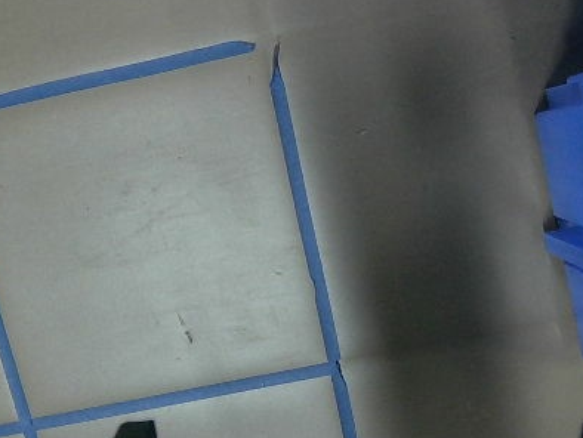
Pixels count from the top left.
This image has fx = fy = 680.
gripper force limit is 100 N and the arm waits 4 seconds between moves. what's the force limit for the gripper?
100 N
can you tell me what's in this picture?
a pale, scuffed surface marked out with strips of blue tape, with some blue plastic-looking objects at the right edge and a shadow next to them.
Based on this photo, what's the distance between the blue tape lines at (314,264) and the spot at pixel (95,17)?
227 millimetres.
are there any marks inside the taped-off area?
yes, there are some faint scuffs and a small dark mark on the surface inside it.
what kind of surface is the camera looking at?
it's a plain, flat, greyish-beige surface with some scuffs on it.
